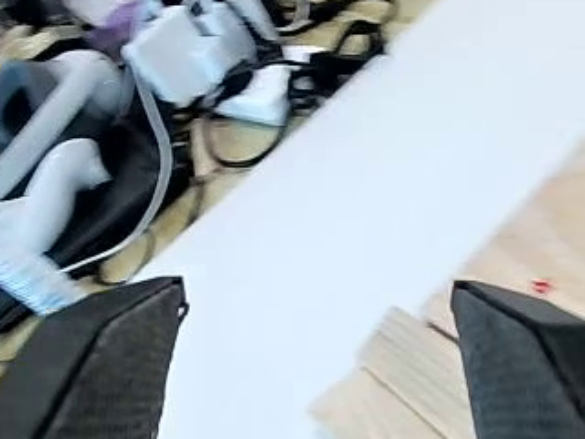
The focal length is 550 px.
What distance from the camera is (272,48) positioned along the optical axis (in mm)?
582

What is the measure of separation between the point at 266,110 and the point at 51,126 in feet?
0.788

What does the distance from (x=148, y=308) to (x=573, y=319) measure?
0.062m

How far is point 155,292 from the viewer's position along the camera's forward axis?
8.9 centimetres

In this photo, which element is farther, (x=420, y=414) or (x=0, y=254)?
(x=0, y=254)

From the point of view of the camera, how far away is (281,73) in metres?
0.532

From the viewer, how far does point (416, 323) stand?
25.2 cm

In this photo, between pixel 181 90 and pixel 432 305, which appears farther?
pixel 181 90

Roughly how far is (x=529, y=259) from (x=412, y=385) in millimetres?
77

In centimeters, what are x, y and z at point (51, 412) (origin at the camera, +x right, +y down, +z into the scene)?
(-2.6, 2.1, 6.0)

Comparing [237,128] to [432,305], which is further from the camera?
[237,128]

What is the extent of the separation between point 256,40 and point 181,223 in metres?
0.214

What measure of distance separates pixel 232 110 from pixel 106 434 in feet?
1.660

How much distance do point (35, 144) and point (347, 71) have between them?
0.322 m

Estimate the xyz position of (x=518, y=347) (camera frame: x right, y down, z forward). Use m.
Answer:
(0.031, 0.017, 0.072)

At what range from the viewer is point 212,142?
1.888 feet

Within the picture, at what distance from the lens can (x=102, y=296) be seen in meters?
0.085

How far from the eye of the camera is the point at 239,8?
0.584 metres

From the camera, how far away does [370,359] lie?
0.251 m

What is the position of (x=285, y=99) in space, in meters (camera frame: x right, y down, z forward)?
(-0.006, -0.108, 0.515)

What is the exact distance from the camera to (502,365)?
78 mm
